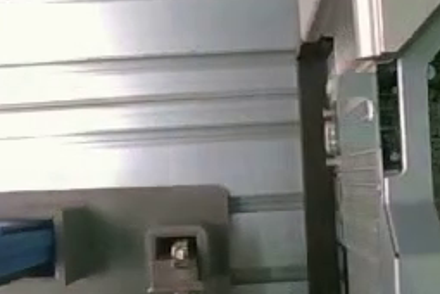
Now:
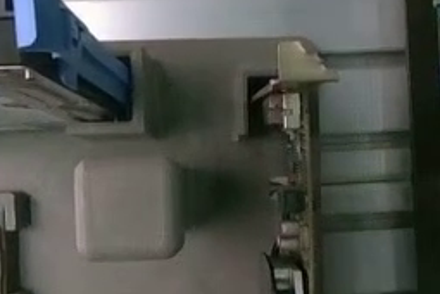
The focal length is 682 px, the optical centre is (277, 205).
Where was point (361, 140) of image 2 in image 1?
[270, 274]
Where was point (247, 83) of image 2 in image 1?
[155, 244]
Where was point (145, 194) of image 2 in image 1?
out of view
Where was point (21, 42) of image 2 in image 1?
out of view
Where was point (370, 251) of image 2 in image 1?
out of view
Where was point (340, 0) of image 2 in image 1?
[249, 151]
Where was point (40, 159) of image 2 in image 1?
out of view
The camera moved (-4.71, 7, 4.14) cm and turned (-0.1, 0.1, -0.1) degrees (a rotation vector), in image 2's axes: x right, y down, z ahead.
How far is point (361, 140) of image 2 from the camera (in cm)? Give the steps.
Match in image 1: (270, 274)
Lens distortion: small
Without the rotation = (270, 274) rotated by (0.1, -0.1, 0.1) degrees = (269, 273)
Disparity in y = 273 - 140 = 133 px
Pixels from centre = 273 - 205 = 68 px
Depth = (focal length · move down - pixels from centre · move ahead) / disparity = (682 · 7 - 68 · 4.14) / 133 = (4774 - 281.52) / 133 = 4492.48 / 133 = 33.8 cm
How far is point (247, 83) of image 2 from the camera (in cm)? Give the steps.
Match in image 1: (155, 244)
Lens distortion: small
Without the rotation = (155, 244) rotated by (0.1, -0.1, 0.1) degrees = (154, 243)
Disparity in y = 243 - 83 = 160 px
Pixels from centre = 243 - 205 = 38 px
Depth = (focal length · move down - pixels from centre · move ahead) / disparity = (682 · 7 - 38 · 4.14) / 160 = (4774 - 157.32) / 160 = 4616.68 / 160 = 28.9 cm
